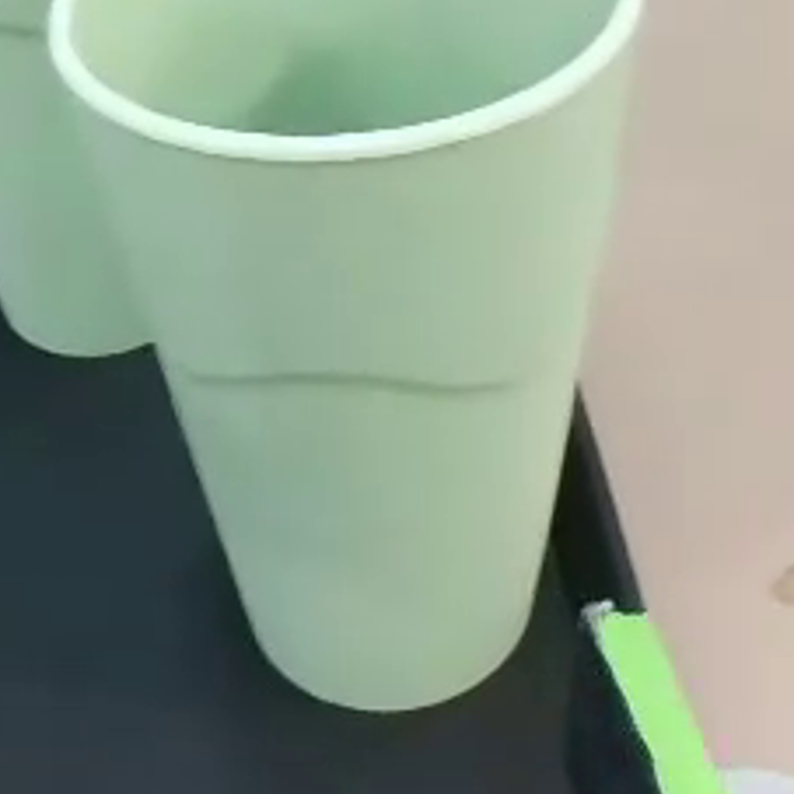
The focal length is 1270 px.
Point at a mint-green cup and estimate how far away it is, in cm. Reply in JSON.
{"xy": [344, 75], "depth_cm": 23.2}
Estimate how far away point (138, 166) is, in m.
0.17
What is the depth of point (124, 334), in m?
0.35
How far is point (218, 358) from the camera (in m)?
0.19
